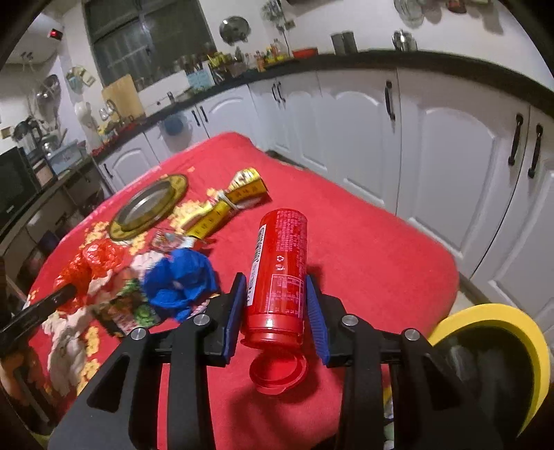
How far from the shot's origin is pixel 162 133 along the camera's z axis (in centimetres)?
123.6

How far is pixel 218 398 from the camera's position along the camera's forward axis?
0.367ft

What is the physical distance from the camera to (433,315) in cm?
12.5

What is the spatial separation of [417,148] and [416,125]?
0.075 meters

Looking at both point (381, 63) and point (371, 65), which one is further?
point (371, 65)

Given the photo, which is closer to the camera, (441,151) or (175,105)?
(441,151)

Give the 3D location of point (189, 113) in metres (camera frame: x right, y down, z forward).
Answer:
(-0.607, -0.803, 1.252)

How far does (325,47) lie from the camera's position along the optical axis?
3.510ft

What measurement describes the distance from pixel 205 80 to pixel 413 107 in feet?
6.097

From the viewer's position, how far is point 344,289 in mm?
155

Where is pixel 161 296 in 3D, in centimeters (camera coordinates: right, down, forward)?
(-10.4, 6.3, 16.7)

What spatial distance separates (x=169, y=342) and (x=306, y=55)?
1163 millimetres

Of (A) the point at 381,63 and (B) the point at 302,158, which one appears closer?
(A) the point at 381,63

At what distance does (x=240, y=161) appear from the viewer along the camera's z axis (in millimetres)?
373

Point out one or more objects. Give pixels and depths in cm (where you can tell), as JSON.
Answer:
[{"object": "red plastic bottle", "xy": [280, 266], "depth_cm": 11.4}, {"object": "yellow-gold packet", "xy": [225, 207], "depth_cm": 25.2}, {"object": "yellow-rimmed bin", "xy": [491, 315]}, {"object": "blue crumpled wrapper", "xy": [179, 277], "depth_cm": 16.9}]

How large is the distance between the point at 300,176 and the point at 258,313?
0.733ft

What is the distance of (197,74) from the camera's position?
150.4cm

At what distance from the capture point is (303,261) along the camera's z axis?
124 mm
